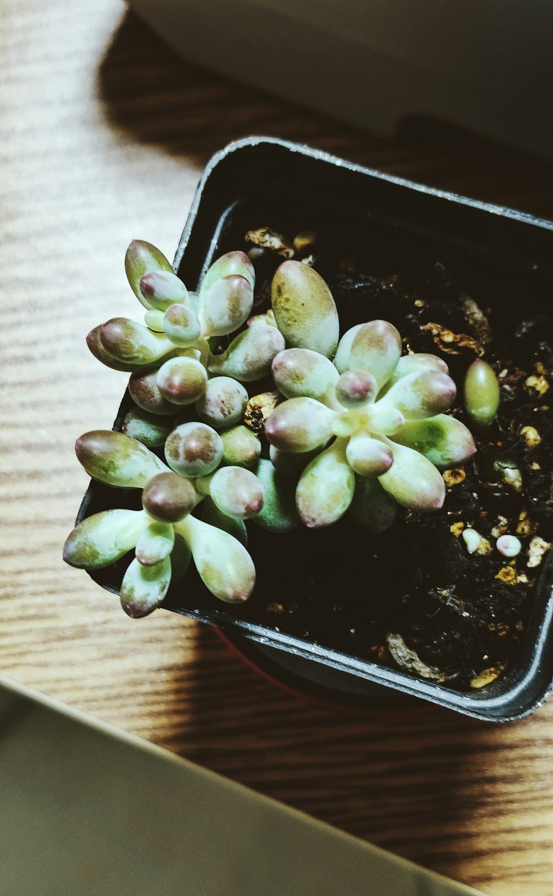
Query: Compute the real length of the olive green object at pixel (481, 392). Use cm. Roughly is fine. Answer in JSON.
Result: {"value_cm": 1}
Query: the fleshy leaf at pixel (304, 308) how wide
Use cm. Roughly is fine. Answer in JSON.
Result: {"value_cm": 1}
